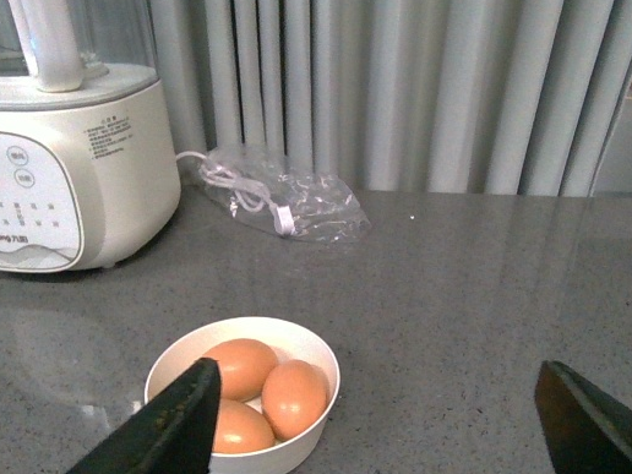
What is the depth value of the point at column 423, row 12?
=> 0.613 metres
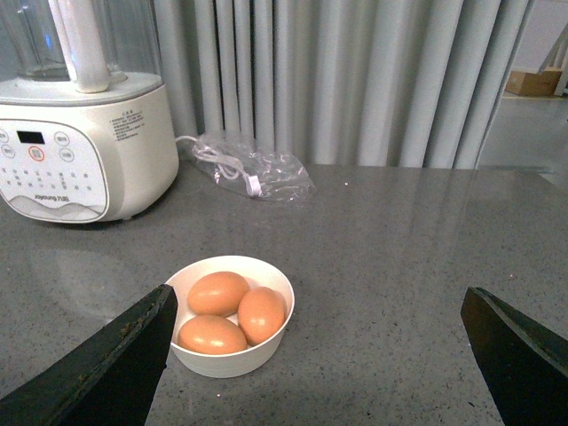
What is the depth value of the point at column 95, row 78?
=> 0.402 metres
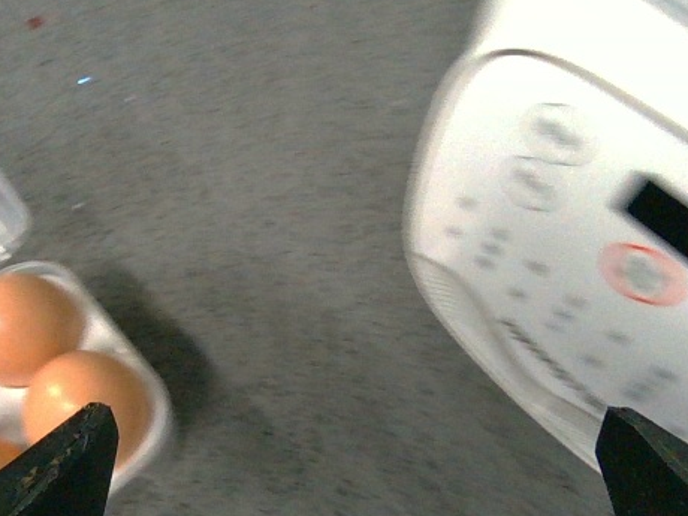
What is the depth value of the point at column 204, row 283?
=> 0.279 metres
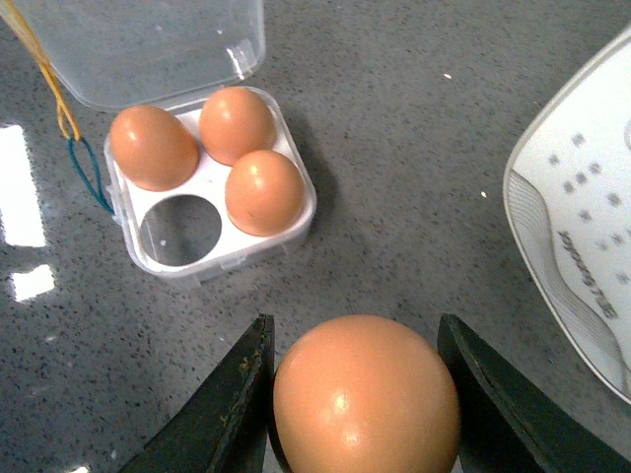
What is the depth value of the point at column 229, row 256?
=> 0.199 metres
